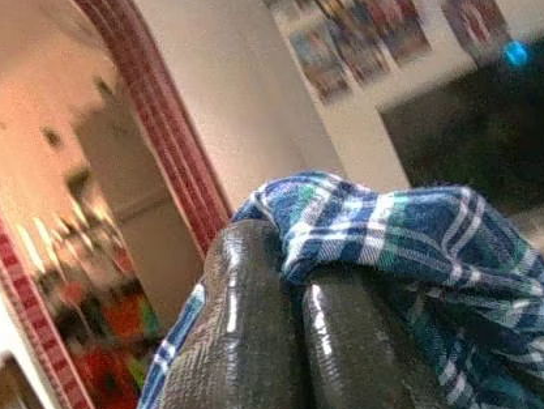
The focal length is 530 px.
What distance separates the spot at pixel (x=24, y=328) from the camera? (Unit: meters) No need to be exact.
1.06 metres
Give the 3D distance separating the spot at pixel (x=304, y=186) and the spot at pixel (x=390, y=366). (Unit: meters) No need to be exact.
0.04 metres
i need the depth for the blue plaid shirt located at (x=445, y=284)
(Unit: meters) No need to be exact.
0.08 metres
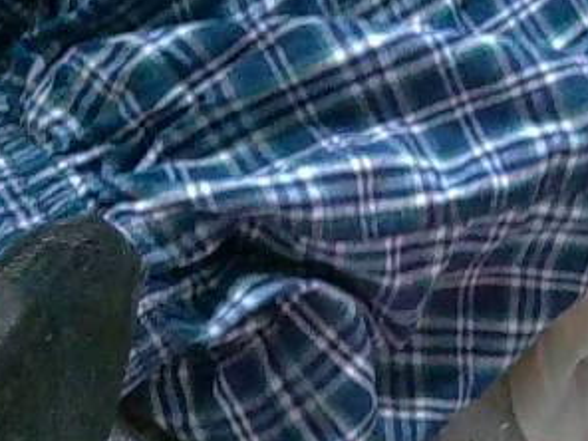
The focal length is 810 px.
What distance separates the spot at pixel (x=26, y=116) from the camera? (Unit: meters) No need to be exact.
0.22 metres
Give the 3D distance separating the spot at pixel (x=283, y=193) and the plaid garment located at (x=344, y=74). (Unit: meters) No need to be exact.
0.04 metres
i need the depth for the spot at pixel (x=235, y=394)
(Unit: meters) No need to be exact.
0.22 metres
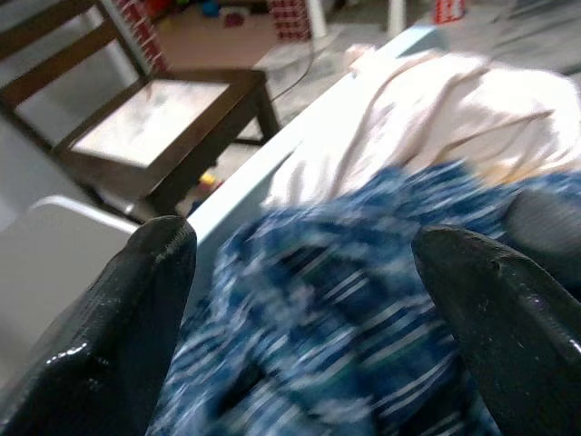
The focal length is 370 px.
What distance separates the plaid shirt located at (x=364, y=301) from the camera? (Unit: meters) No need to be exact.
0.14 metres
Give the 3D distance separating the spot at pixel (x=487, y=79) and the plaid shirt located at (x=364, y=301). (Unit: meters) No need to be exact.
0.22 metres
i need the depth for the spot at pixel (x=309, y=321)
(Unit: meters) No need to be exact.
0.15 metres
